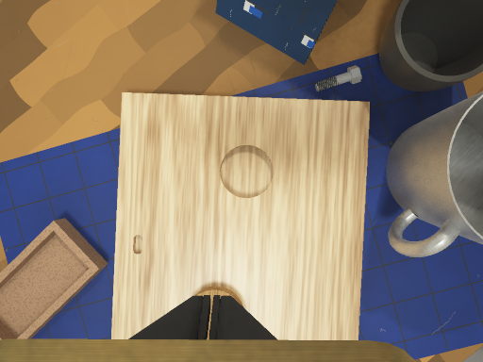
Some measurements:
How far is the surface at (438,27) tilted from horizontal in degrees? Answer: about 73°
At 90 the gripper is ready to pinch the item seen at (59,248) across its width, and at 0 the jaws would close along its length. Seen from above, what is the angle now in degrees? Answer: about 44°
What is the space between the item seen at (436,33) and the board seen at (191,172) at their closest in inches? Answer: about 0.9 inches
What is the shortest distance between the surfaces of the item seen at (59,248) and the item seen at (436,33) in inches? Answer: about 11.0 inches
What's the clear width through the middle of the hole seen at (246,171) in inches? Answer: about 1.7 inches
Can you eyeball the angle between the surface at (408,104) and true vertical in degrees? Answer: about 90°
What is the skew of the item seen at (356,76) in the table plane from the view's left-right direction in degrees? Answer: about 18°
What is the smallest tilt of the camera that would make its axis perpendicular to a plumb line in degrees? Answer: about 87°
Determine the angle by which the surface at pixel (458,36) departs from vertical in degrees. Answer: about 12°
